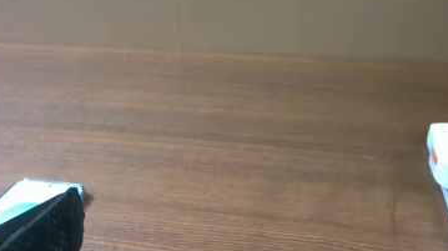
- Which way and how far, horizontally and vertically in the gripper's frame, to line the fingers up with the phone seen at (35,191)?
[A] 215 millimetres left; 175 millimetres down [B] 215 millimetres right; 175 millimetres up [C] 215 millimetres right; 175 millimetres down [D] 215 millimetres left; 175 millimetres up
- A
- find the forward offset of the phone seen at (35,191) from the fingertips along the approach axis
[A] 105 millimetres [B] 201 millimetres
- B
